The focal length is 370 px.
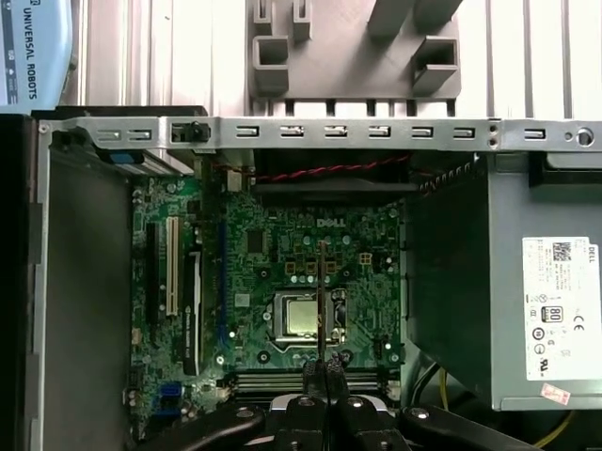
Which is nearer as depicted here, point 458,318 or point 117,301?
point 458,318

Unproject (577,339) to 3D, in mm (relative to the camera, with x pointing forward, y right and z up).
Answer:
(200, 151, -59)

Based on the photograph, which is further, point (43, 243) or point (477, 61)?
point (477, 61)

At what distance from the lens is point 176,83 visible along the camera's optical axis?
0.358m

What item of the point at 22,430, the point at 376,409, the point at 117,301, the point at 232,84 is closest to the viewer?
the point at 376,409

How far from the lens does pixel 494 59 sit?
0.367m

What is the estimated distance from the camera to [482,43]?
36.8 centimetres

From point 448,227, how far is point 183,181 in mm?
228

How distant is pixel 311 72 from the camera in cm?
35.7

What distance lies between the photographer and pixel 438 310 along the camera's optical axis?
10.79 inches

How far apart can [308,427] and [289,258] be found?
9.43 inches

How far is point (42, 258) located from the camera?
7.36 inches

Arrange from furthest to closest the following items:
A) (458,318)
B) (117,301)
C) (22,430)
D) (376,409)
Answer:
(117,301) > (458,318) > (22,430) > (376,409)

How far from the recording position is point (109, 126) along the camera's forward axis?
0.601 feet

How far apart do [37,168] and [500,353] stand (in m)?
0.261

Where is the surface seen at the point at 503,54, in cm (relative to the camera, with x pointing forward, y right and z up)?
(36.8, 20.4, 17.7)

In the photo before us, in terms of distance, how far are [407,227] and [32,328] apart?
0.950 feet

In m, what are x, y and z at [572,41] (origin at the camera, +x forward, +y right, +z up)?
(0.370, 0.273, 0.190)

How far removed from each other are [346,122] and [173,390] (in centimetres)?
27.7

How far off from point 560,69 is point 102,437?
1.736ft

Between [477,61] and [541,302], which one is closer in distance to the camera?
[541,302]

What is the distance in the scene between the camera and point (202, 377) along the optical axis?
33.3cm

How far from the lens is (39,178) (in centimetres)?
18.8
